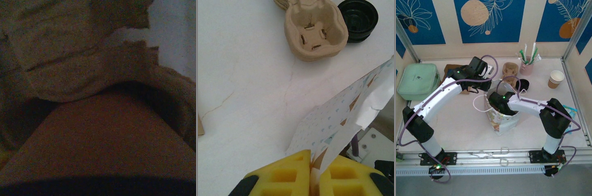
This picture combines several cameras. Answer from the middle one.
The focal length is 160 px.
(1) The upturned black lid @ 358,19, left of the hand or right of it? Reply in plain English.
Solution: The upturned black lid @ 358,19 is positioned to the gripper's right.
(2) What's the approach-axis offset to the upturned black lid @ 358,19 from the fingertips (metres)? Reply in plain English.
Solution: The fingertips would come level with the upturned black lid @ 358,19 after a forward move of 0.322 metres.
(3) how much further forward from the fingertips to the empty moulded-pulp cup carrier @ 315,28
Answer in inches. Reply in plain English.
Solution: Only counting the approach direction, the empty moulded-pulp cup carrier @ 315,28 is forward of the fingertip plane by 11.2 inches.
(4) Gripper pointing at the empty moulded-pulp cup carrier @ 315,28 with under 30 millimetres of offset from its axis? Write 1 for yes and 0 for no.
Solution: 0
